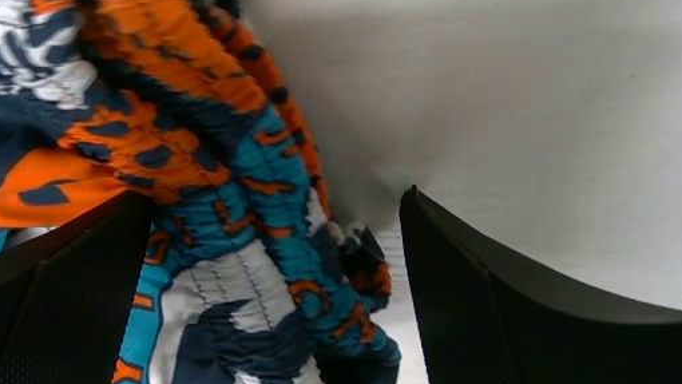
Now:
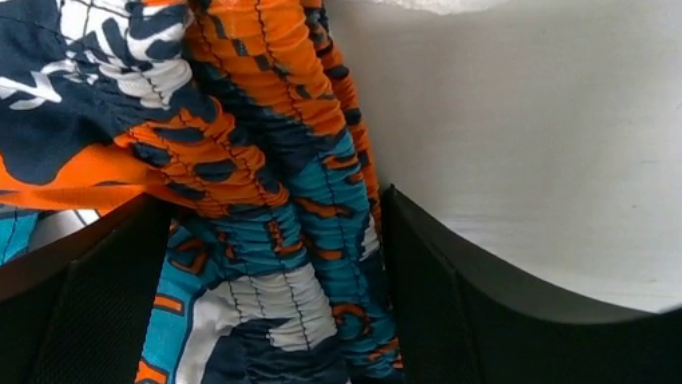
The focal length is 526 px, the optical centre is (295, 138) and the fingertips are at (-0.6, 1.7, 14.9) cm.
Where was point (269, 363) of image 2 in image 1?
[236, 347]
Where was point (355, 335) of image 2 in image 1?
[315, 312]
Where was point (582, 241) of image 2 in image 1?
[545, 215]
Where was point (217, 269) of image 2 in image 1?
[178, 257]
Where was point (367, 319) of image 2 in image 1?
[324, 294]
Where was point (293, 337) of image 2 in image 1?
[254, 318]
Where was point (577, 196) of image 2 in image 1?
[536, 170]
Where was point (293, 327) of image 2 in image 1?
[253, 307]
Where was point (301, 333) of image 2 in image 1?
[261, 313]
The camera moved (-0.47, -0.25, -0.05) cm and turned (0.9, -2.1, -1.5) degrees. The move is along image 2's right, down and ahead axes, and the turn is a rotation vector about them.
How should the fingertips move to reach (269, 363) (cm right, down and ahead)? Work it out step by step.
In image 1: (236, 347)
Lens distortion: small
Corrected for the turn = (236, 347) rotated by (-0.9, 2.1, 1.5) degrees = (250, 354)
Shift in x = 250 - 269 = -19 px
Pixels from centre = 250 - 295 = -45 px
Depth = (focal length * move right - pixels from centre * move ahead) / shift = (526 * (-0.47) - (-45) * (-0.05)) / (-19) = (-247.22 - 2.25) / (-19) = -249.47 / (-19) = 13.1 cm
Right of the camera = (x - centre x) * depth / focal length = (269 - 295) * 13.1 / 526 = -0.6 cm
Down from the camera = (y - centre y) * depth / focal length = (363 - 138) * 13.1 / 526 = 5.6 cm
Offset = (right, down, depth) - fingertips = (-0.6, 5.6, 13.1) - (-0.6, 1.7, 14.9) = (0.0, 3.9, -1.8) cm
Between the fingers? maybe
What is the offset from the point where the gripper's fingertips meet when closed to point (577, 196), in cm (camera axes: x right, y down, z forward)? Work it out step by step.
In image 1: (536, 170)
Lens distortion: small
Corrected for the turn = (536, 170) rotated by (-0.9, 2.1, 1.5) degrees = (559, 186)
Shift in x = 559 - 577 = -18 px
Pixels from centre = 559 - 295 = 264 px
Depth = (focal length * move right - pixels from centre * move ahead) / shift = (526 * (-0.47) - 264 * (-0.05)) / (-18) = (-247.22 - (-13.2)) / (-18) = -234.02 / (-18) = 13.0 cm
Right of the camera = (x - centre x) * depth / focal length = (577 - 295) * 13.0 / 526 = 7.0 cm
Down from the camera = (y - centre y) * depth / focal length = (196 - 138) * 13.0 / 526 = 1.4 cm
Offset = (right, down, depth) - fingertips = (7.0, 1.4, 13.0) - (-0.6, 1.7, 14.9) = (7.6, -0.3, -1.9) cm
Between the fingers? no
